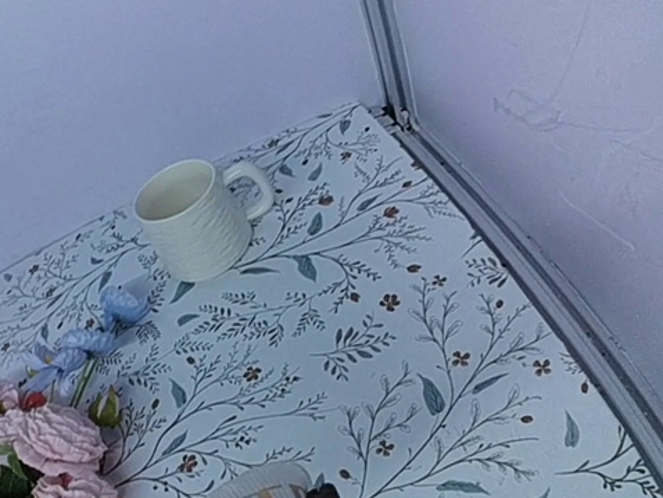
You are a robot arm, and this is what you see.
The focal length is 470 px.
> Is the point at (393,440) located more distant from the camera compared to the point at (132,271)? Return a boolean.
False
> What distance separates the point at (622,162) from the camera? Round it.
Approximately 0.28 meters
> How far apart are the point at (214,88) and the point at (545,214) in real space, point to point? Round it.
Approximately 0.40 meters
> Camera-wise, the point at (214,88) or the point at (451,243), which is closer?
The point at (451,243)
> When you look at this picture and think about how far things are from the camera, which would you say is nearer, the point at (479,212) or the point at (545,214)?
The point at (545,214)
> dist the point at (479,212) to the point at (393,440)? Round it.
Approximately 0.26 meters
